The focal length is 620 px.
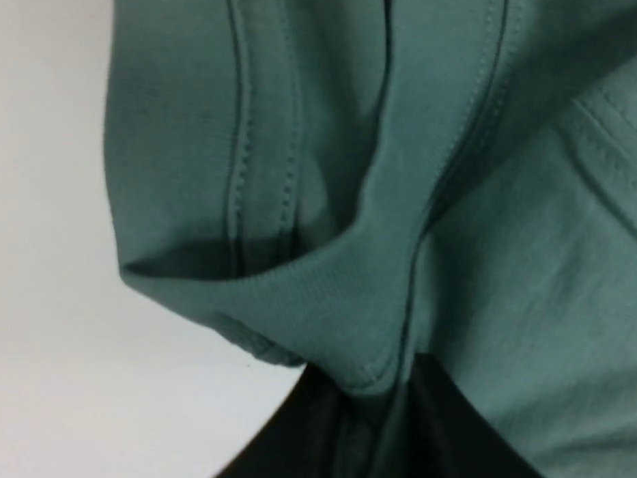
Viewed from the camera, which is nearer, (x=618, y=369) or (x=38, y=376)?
(x=618, y=369)

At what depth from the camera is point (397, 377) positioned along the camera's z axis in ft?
0.322

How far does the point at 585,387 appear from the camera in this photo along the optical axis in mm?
146

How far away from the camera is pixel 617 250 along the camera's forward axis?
137mm

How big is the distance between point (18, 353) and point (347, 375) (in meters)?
0.194

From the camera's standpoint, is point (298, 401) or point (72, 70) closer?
point (298, 401)

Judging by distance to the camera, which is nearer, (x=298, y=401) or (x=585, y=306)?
(x=298, y=401)

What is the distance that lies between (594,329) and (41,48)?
168 millimetres

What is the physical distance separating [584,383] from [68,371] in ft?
0.616

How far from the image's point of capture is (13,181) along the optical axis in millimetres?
211

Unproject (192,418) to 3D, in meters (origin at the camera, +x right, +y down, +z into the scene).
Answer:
(-0.047, 0.067, 0.235)

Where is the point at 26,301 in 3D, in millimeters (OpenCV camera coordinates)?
(-107, 23, 235)

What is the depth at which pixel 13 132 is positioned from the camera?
20.1 centimetres

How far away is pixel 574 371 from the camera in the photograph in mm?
145

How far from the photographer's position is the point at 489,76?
0.434 feet

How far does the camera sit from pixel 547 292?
141mm

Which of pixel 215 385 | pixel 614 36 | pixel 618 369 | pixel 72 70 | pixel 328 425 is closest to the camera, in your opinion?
pixel 328 425

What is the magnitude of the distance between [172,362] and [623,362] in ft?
0.493

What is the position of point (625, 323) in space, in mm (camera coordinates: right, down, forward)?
(73, 20, 143)

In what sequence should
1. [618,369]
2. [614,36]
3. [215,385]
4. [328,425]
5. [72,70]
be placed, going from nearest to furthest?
1. [328,425]
2. [614,36]
3. [618,369]
4. [72,70]
5. [215,385]

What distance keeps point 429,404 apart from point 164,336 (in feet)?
0.480

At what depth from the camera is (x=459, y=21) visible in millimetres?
131

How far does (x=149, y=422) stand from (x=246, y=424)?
40 millimetres
